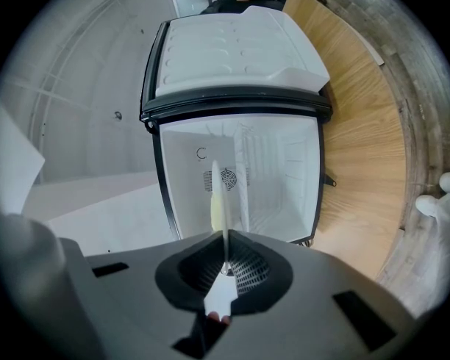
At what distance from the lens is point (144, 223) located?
265.2 centimetres

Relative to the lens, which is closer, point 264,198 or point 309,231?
point 309,231

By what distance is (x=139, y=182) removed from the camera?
3.937ft

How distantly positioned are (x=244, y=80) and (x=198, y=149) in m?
0.307

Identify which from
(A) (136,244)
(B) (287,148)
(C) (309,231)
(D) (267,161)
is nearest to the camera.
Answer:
(C) (309,231)

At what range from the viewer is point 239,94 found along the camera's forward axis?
6.68 inches

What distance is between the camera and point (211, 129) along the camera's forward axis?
11.43 inches

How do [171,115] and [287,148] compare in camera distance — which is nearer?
[171,115]

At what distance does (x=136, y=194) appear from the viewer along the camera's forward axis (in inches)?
98.70

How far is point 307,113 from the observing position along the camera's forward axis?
8.68 inches

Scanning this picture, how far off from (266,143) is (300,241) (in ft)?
1.287

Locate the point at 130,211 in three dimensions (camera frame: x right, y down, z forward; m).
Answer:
(-2.327, 0.791, 2.188)

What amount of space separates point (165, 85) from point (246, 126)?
8.52 inches

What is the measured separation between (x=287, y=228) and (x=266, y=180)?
21.5cm

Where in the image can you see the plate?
[215,200]

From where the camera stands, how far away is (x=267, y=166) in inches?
17.78

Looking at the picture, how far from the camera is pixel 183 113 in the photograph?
21.5 centimetres

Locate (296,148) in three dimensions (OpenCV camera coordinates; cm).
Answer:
(24.5, -10.9, 33.1)
